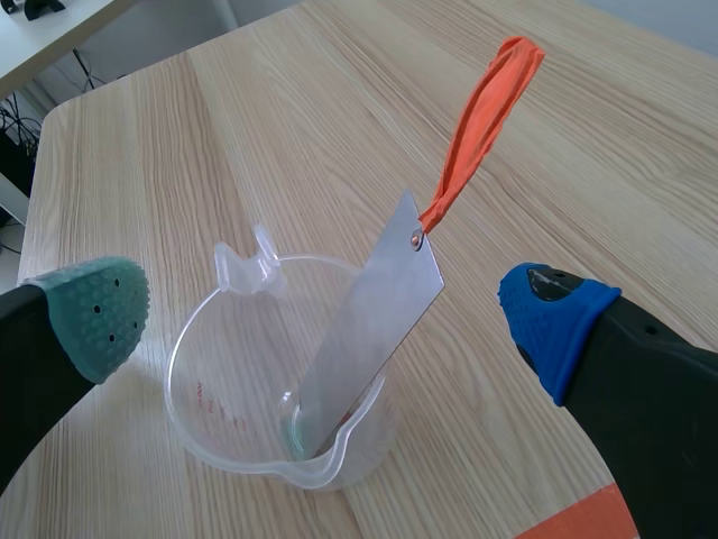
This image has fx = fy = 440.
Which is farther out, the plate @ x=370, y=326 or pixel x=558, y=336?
plate @ x=370, y=326
